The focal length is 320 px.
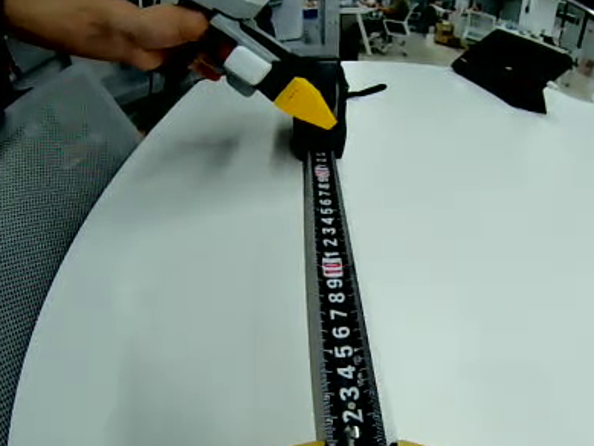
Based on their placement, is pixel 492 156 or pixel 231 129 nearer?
pixel 492 156

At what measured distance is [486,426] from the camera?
0.341ft

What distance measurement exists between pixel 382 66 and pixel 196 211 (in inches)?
19.43

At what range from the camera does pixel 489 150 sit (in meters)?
0.290

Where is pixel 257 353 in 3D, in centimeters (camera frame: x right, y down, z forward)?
(-2.1, 6.3, 15.0)

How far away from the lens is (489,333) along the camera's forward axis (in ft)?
0.460

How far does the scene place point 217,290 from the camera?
0.183 m

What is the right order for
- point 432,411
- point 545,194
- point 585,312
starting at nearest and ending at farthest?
point 432,411
point 585,312
point 545,194

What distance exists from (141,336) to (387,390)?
138 mm

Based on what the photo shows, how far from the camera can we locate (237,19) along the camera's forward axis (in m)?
0.241

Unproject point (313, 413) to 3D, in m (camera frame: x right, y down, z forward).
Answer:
(0.005, 0.082, 0.123)

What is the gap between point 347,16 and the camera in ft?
11.430

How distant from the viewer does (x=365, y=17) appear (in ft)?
11.732

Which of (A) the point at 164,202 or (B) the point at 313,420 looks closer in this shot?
(B) the point at 313,420

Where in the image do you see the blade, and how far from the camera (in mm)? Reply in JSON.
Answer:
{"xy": [335, 292], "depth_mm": 160}

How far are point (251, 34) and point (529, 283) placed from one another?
0.307m

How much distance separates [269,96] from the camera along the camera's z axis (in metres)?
0.234

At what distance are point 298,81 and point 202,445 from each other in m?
0.234
